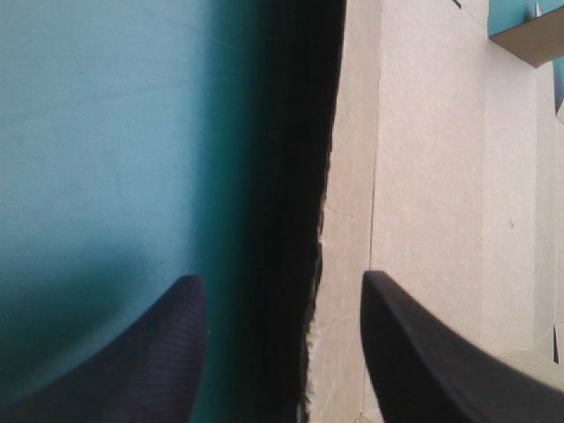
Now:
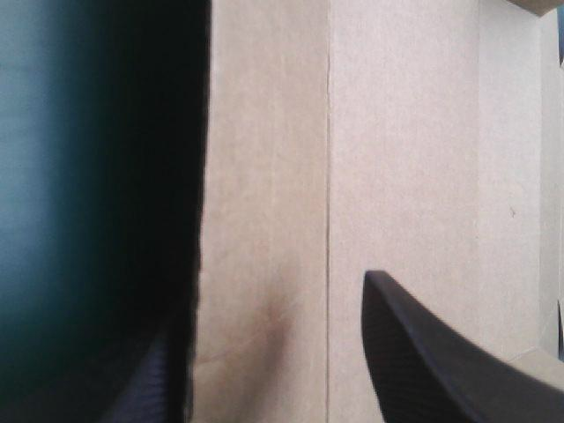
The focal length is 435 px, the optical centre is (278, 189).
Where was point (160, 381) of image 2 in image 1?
on the gripper
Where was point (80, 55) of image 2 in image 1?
[256, 49]
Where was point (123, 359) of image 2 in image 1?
on the gripper
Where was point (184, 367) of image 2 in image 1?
on the gripper
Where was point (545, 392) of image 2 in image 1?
on the gripper
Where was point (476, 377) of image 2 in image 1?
on the gripper
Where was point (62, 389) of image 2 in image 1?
on the gripper
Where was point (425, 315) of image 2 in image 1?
on the gripper
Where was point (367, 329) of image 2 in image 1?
on the gripper
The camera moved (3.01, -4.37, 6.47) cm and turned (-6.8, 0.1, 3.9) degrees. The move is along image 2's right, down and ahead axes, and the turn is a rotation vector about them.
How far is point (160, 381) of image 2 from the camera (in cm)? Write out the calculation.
In image 1: it moves with the camera, so can't triangulate
Depth ≈ 8.3 cm
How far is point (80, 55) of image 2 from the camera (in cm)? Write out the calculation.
In image 1: (256, 49)
Lens distortion: small
Without the rotation = (256, 49) rotated by (6.8, -0.1, -3.9) degrees = (242, -9)
Shift in x = 242 − 80 = 162 px
Pixels from centre = 242 − 278 = -36 px
Depth = (focal length × move right − pixels from centre × move ahead) ÷ shift = (435 × 3.01 − (-36) × 6.47) ÷ 162 = (1309.35 − (-232.92)) ÷ 162 = 1542.27 ÷ 162 = 9.5 cm
